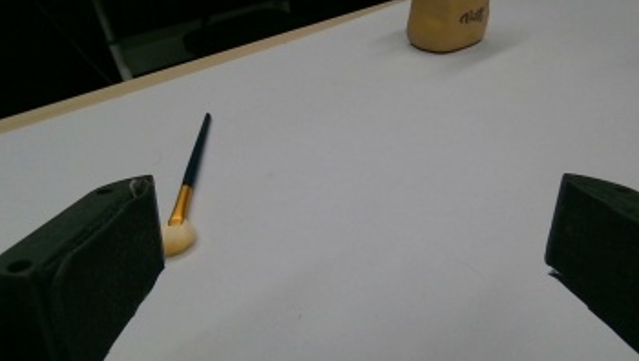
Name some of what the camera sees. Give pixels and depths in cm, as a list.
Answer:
- holder [450, 11]: 38.3 cm
- brush [188, 186]: 25.5 cm

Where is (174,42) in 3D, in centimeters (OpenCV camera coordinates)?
(-57.2, -54.4, 158.0)

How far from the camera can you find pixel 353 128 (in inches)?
12.02

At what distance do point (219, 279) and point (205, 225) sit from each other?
0.046m

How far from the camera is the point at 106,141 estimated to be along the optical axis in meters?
0.329

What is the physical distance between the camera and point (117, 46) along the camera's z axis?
58.78 inches

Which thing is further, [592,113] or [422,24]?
[422,24]

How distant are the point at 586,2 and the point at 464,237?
1.571 feet

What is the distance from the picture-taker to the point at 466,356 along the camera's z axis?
15.3 cm

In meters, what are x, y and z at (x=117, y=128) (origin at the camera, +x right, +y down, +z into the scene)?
(-0.175, -0.045, 0.347)

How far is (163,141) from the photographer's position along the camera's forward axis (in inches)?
12.56

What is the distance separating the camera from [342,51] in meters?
0.445

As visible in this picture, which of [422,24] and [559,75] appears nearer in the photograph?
[559,75]

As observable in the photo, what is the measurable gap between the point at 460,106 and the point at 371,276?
0.613 feet

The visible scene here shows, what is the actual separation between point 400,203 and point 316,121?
0.120 meters

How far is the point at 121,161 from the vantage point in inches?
11.84

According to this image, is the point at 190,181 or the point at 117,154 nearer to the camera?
the point at 190,181

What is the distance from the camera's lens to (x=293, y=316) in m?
0.176
